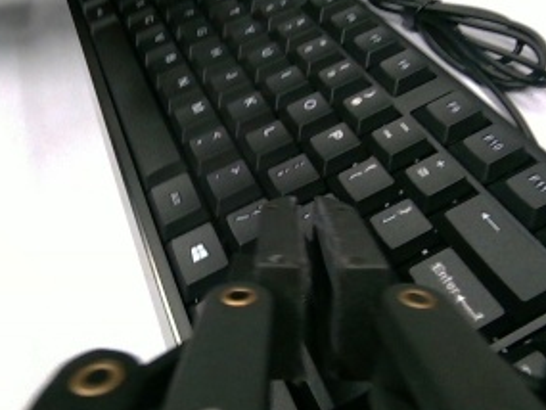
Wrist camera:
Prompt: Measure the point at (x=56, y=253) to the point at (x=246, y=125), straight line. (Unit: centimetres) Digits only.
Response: 8.8

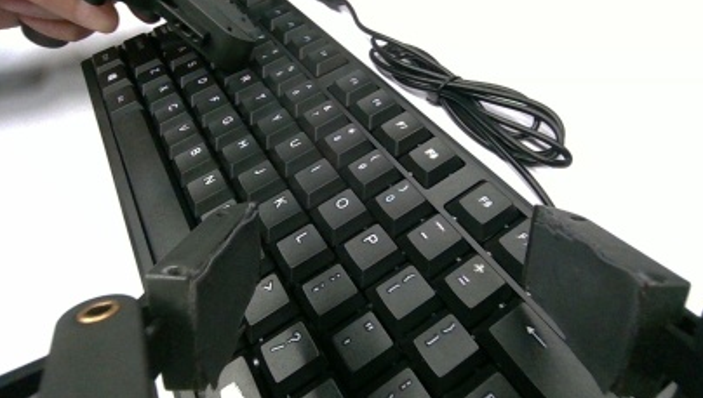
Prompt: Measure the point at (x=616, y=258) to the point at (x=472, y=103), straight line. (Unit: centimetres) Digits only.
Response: 12.9

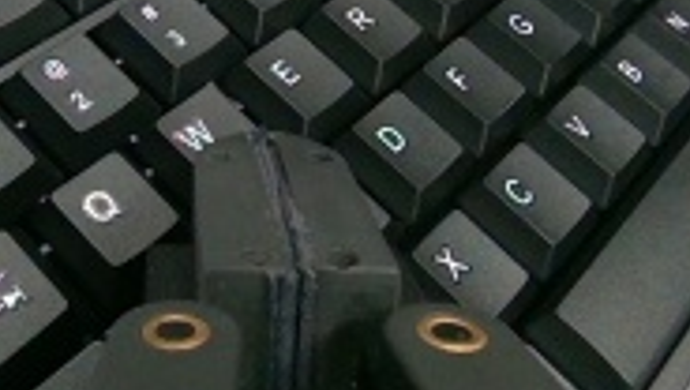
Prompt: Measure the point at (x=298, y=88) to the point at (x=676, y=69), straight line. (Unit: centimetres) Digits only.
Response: 7.3

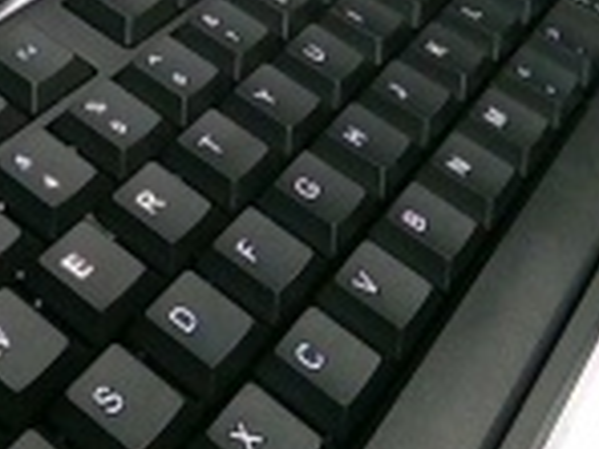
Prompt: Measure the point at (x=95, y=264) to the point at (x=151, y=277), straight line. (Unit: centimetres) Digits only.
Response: 1.0

